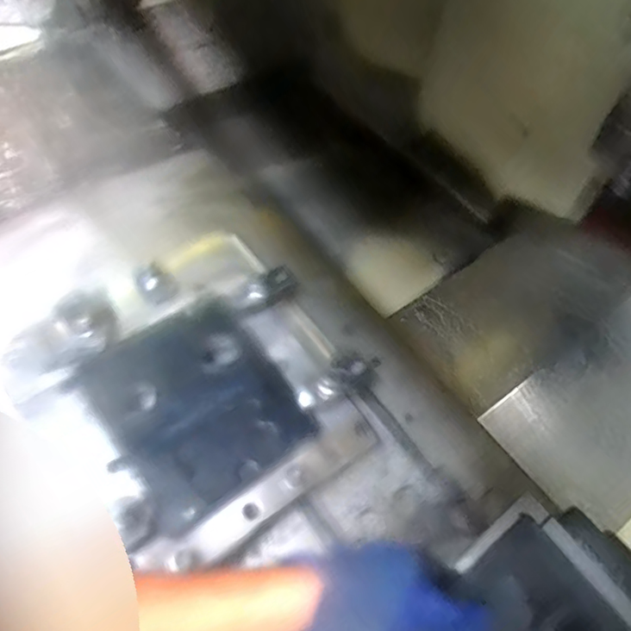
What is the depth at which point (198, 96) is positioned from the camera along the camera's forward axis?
5.290 feet

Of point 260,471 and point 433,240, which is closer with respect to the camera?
point 260,471

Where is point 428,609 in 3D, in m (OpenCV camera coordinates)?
(0.086, 0.223, 0.409)

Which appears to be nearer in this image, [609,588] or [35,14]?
[609,588]

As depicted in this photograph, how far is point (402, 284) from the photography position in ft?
4.818

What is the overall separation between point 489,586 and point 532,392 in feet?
2.270

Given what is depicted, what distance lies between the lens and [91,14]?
129.4 cm

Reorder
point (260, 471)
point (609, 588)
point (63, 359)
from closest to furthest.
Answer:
point (609, 588), point (260, 471), point (63, 359)

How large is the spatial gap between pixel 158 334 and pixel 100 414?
0.415 feet

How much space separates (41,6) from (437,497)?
1.285 metres

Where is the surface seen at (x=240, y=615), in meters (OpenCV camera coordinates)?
(-0.046, 0.184, 0.331)

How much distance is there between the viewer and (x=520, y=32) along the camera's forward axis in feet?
4.130

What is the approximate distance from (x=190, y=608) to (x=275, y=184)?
1325 mm

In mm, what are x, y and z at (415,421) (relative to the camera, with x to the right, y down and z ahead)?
(134, 141, 718)

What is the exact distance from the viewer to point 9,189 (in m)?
1.036

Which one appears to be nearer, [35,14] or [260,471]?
[260,471]

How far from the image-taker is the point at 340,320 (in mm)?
821

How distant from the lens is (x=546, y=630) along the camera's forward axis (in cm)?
40.9

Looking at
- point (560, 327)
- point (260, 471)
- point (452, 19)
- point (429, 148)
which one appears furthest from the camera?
point (429, 148)

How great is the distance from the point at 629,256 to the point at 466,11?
26.51 inches

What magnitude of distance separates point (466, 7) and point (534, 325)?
748mm

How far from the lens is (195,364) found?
2.343ft

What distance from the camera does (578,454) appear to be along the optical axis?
3.320 feet
